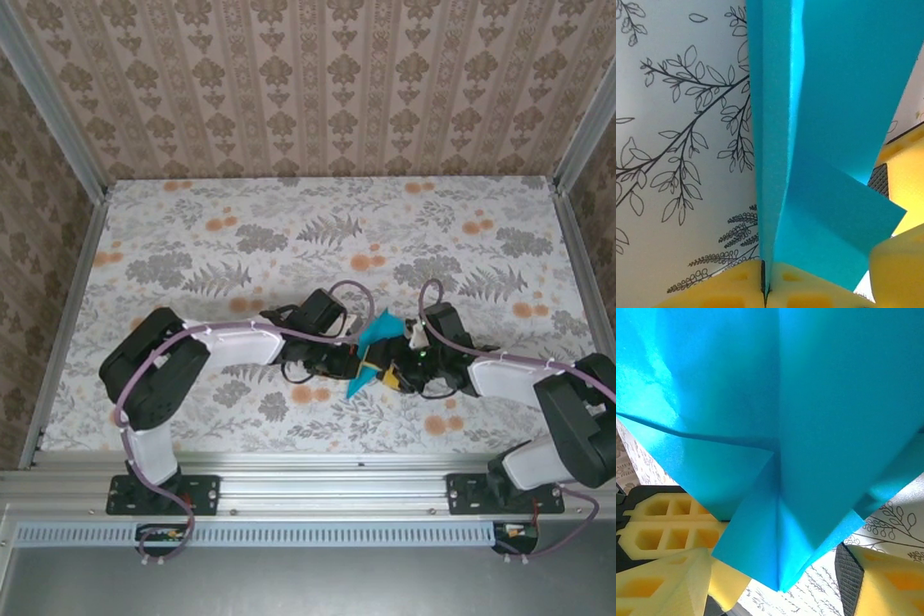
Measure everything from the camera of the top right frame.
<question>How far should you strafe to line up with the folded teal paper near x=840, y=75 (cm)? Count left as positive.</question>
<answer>-2.5</answer>
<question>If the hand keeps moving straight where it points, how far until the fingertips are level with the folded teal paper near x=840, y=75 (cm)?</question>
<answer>3.2</answer>
